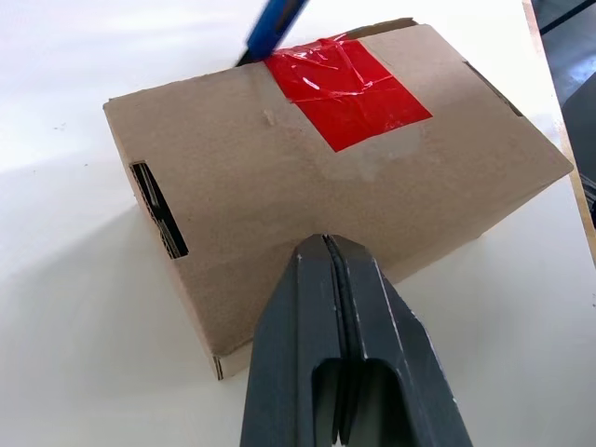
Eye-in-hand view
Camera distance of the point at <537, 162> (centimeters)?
About 12.2cm
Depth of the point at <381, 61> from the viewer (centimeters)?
About 13.9cm
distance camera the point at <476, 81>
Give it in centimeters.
About 14.1cm
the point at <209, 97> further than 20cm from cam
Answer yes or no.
No
